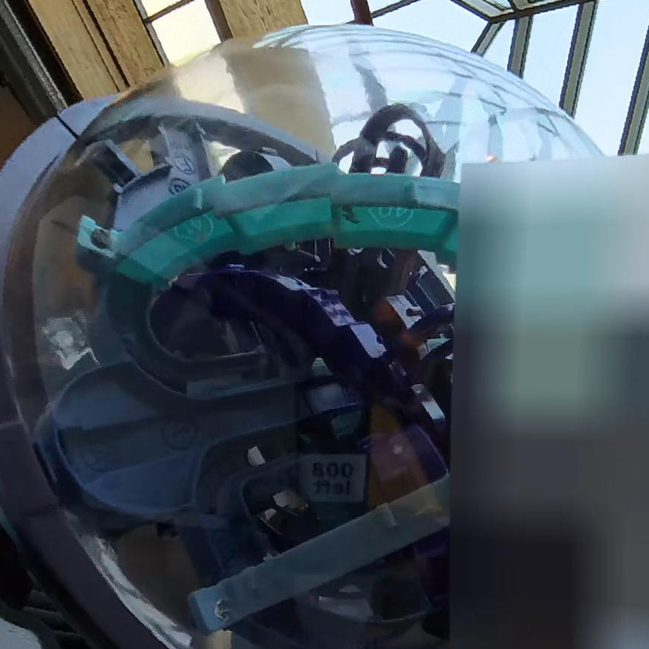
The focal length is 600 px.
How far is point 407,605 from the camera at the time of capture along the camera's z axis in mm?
95

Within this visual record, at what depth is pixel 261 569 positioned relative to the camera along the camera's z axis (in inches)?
3.47

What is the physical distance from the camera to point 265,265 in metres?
0.107

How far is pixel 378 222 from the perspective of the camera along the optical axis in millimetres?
108

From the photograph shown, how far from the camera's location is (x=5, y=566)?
0.301 feet

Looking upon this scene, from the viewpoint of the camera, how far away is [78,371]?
9.8 cm

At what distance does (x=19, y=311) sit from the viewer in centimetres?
10.0

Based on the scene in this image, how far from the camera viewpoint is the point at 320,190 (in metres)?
0.108

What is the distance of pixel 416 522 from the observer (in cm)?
9.1

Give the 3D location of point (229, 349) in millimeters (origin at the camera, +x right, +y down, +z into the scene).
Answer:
(-16, 5, 103)
